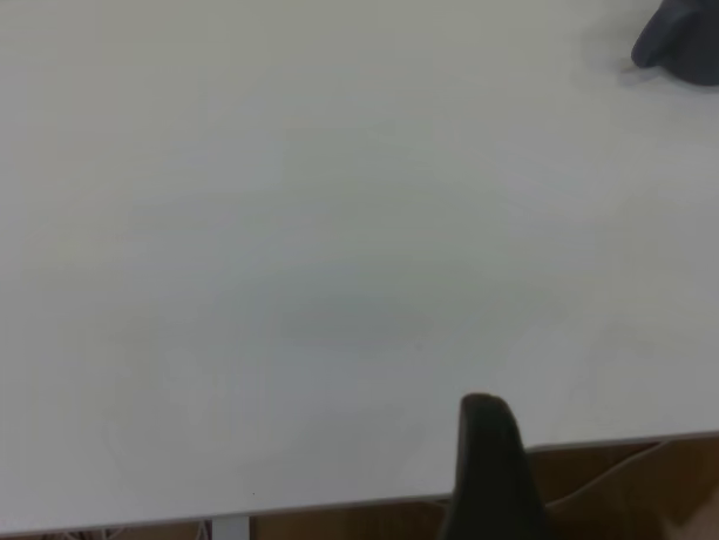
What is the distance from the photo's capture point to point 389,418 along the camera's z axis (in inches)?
18.90

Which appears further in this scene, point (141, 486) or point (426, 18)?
point (426, 18)

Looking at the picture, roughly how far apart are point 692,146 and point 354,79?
27.2 centimetres

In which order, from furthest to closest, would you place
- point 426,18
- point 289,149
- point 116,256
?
point 426,18
point 289,149
point 116,256

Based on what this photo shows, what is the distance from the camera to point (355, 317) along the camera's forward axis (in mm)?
510

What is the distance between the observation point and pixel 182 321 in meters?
0.512

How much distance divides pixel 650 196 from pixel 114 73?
0.440 meters

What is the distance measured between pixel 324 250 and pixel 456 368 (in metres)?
0.130

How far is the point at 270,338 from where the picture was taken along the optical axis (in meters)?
0.505

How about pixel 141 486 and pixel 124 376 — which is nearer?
pixel 141 486

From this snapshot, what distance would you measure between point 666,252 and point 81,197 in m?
0.439

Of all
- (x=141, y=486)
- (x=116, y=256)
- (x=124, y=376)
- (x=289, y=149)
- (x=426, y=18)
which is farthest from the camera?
(x=426, y=18)

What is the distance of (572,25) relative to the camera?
0.616 meters

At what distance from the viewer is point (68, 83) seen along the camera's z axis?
602 millimetres

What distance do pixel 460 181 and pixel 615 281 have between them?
136mm

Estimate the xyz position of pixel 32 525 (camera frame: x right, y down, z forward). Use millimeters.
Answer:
(-206, 162, 458)

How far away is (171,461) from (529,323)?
26.0 centimetres

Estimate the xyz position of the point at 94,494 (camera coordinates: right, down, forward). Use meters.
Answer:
(-0.170, 0.144, 0.464)

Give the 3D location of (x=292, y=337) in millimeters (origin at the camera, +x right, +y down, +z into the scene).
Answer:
(-47, 48, 505)

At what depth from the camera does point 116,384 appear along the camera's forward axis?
19.44 inches

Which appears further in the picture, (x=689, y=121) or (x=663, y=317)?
(x=689, y=121)

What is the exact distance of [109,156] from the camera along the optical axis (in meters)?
0.572

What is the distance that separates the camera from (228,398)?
19.22 inches
